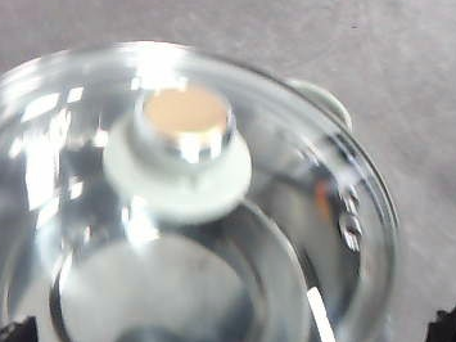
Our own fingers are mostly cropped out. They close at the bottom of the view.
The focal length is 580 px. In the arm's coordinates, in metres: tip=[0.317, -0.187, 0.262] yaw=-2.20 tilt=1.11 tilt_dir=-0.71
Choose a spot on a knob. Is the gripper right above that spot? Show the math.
Knob: pixel (177, 143)
Spot straight below the gripper: below the picture
Error right in the picture ≈ -0.016 m
Error up in the picture ≈ 0.124 m
Picture right, in the arm's axes = (cos(yaw), sin(yaw)) = (cos(-2.20), sin(-2.20)) = (-0.589, -0.808)
Picture up, in the arm's axes = (-sin(yaw), cos(yaw)) = (0.808, -0.589)
Move = error right × picture right + error up × picture up = -0.016 × (-0.589, -0.808) + 0.124 × (0.808, -0.589) = (0.110, -0.060) m
Target = tip + move = (0.317, -0.187) + (0.110, -0.060) = (0.427, -0.247) m
Length of the move = √(0.110² + (-0.060)²) = 0.125 m
Lined up (within 0.02 m)? 0.125 ≥ 0.02, so no
